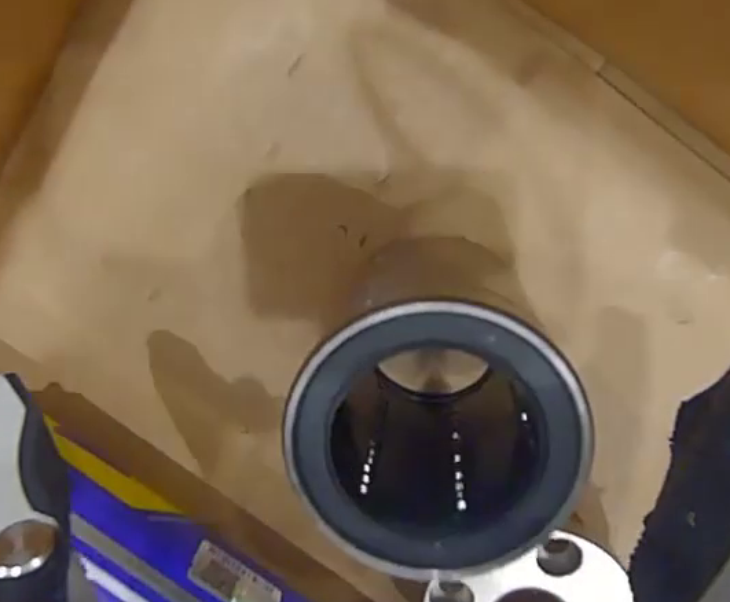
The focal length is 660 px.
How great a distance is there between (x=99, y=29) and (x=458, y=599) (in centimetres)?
17.1

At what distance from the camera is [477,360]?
171mm

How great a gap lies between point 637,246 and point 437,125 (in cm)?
5.8

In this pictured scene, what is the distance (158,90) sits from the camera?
0.553ft

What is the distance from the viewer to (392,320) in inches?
4.03

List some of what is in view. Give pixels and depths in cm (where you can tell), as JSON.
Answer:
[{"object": "red-capped blue spray can", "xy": [172, 591], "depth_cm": 14.7}, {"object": "dark-rimmed metal cylinder", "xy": [435, 456]}]

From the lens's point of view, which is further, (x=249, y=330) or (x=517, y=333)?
(x=249, y=330)

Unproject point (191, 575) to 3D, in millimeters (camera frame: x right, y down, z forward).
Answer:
(-42, 67, 153)

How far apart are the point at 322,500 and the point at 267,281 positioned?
3.08 inches

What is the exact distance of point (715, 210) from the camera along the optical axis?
15.9cm

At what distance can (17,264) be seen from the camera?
0.603 ft

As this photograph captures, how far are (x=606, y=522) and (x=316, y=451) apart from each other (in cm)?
11.0

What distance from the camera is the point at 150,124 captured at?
171mm

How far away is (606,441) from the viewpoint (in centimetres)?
17.4

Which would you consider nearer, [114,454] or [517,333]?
[517,333]

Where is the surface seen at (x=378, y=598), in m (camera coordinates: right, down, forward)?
(0.003, 0.092, 0.193)

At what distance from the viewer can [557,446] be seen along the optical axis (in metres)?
0.10

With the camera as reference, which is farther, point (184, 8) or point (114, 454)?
point (114, 454)
